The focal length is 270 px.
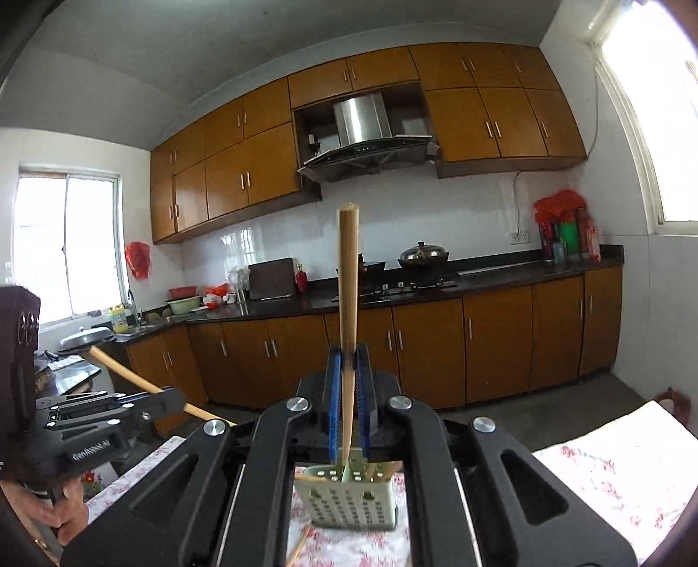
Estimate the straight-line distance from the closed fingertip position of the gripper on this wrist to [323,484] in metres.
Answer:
0.244

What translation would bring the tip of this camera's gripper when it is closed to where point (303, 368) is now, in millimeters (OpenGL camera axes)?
(-273, -476, -1424)

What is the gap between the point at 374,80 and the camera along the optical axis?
55.65 inches

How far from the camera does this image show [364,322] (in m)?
1.429

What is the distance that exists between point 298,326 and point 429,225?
3.691 feet

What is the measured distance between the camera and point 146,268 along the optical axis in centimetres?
189.9

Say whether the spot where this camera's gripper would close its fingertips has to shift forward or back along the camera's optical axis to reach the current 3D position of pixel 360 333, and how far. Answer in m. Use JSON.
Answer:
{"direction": "forward", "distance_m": 1.315}

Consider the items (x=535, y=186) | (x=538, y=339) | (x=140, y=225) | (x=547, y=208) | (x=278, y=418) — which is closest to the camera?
(x=278, y=418)

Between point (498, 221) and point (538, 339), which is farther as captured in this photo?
point (498, 221)

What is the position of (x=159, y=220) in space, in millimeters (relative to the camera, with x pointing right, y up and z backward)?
(-1722, 574, -1971)

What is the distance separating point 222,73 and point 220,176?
0.985 meters

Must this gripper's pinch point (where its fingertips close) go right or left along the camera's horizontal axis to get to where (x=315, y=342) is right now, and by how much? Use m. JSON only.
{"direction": "left", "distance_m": 0.192}

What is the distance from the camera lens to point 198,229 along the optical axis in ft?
6.610

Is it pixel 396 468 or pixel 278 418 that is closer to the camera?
pixel 278 418

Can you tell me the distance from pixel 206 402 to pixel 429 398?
5.520 feet

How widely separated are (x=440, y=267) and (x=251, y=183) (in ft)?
4.507

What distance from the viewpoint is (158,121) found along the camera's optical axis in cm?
175.8

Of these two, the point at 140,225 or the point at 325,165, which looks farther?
the point at 140,225

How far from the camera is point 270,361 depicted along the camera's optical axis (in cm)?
160.4

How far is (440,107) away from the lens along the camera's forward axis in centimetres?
134.9

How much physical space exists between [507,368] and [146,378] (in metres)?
2.211

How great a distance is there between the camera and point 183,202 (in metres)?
1.872

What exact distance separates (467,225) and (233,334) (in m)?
1.773

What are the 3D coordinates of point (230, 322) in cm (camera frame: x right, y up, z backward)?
(-77.6, -26.1, -164.2)

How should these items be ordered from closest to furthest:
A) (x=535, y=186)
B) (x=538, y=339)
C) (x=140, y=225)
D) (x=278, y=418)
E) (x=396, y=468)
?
(x=278, y=418) < (x=396, y=468) < (x=538, y=339) < (x=535, y=186) < (x=140, y=225)

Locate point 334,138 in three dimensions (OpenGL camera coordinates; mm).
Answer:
(-111, 1126, -1887)

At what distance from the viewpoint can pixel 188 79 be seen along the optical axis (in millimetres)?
1436
